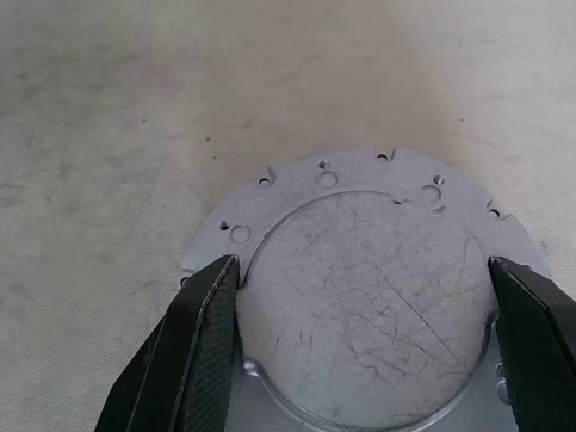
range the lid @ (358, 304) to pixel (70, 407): 6.8 cm
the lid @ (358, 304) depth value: 9.7 cm
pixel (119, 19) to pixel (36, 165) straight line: 7.1 cm
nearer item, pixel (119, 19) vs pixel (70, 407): Pixel (70, 407)
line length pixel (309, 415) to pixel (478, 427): 3.2 cm
